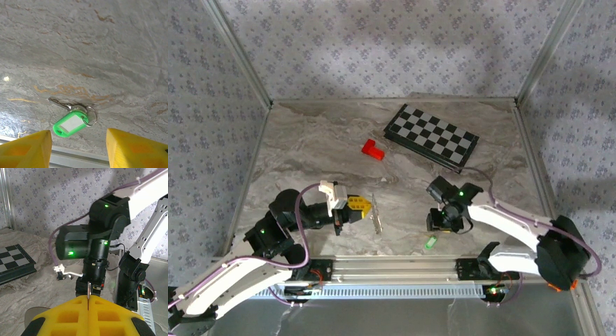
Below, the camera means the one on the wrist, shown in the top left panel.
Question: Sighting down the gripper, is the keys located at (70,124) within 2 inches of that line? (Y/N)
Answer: Y.

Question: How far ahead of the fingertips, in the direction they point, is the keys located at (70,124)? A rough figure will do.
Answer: The keys located at (70,124): 5 centimeters.

